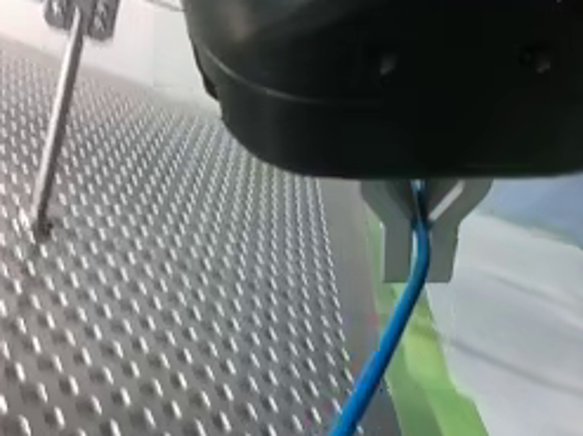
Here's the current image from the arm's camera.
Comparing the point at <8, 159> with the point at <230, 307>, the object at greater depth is the point at <8, 159>.
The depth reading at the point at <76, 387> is 285 mm.
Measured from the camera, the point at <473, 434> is 343 mm away.
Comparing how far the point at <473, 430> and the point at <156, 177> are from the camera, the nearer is the point at <473, 430>.
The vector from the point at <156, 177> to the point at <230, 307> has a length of 173 mm.
